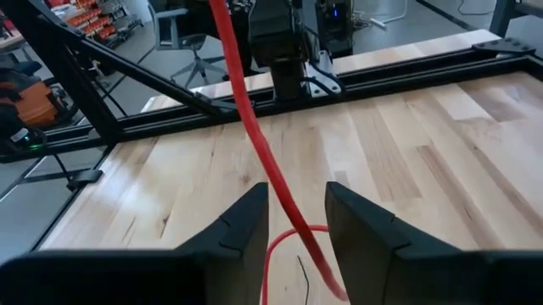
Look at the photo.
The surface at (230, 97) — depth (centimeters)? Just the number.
55.1
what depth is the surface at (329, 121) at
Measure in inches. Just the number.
17.3
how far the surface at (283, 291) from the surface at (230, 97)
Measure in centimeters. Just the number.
39.3
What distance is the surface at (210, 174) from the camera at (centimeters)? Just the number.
40.6
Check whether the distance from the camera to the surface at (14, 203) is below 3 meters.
yes
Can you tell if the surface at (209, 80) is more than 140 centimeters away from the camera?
yes
